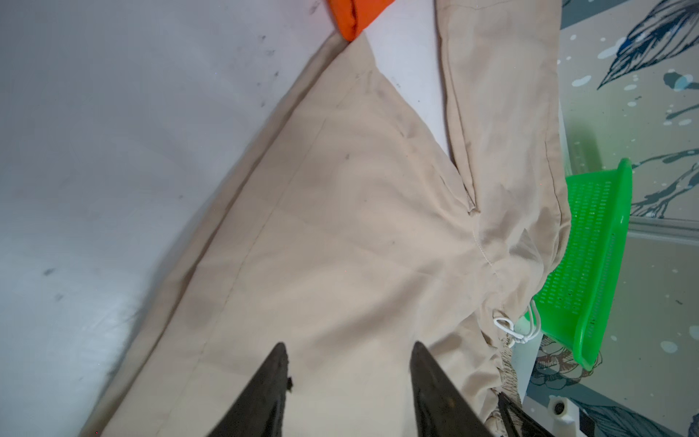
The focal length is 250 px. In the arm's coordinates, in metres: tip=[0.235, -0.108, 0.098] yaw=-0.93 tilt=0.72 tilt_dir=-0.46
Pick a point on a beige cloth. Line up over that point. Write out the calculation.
Beige cloth: pixel (348, 257)
Where the gripper would land: (264, 279)
Gap right in the picture ≈ 0.066 m
Gap up in the picture ≈ 0.002 m
Picture right, in the arm's axes = (cos(yaw), sin(yaw)) = (cos(-0.93), sin(-0.93)) = (0.598, -0.802)
Picture up, in the arm's axes = (-sin(yaw), cos(yaw)) = (0.802, 0.598)
Move = gap right × picture right + gap up × picture up = 0.066 × (0.598, -0.802) + 0.002 × (0.802, 0.598) = (0.041, -0.052) m
New position = tip + move = (0.235, -0.108) + (0.041, -0.052) = (0.276, -0.160) m
Length of the move = √(0.041² + (-0.052)²) = 0.066 m
Already lined up (within 0.02 m)? 0.066 ≥ 0.02, so no
